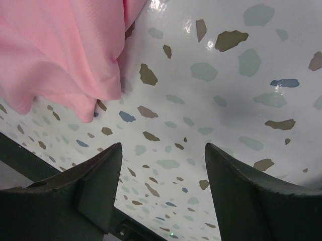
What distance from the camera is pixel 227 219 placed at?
9.6cm

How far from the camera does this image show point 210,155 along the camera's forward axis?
12.9 cm

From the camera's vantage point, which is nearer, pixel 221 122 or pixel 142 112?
pixel 221 122

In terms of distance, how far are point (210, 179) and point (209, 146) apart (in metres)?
0.022

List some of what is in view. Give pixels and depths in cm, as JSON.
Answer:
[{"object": "pink t-shirt", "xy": [60, 50], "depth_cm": 16.3}]

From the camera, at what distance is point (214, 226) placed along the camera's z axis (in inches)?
10.67

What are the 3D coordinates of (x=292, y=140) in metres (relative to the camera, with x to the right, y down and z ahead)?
(0.099, 0.013, 0.151)

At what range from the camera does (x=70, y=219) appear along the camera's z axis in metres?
0.068

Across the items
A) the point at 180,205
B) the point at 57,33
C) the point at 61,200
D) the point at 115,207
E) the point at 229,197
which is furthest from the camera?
the point at 115,207

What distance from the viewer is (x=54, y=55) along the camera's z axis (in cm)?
16.8

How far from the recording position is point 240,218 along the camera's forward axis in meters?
0.079

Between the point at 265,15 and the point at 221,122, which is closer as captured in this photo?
the point at 265,15

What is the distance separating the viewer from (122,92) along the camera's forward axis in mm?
186

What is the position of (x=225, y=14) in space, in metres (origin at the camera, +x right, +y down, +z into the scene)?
(0.036, -0.065, 0.118)

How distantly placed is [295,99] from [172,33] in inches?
3.74

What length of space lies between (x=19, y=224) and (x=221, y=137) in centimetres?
15.3

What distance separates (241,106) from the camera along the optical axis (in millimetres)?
150

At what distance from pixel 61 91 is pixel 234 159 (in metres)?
0.193
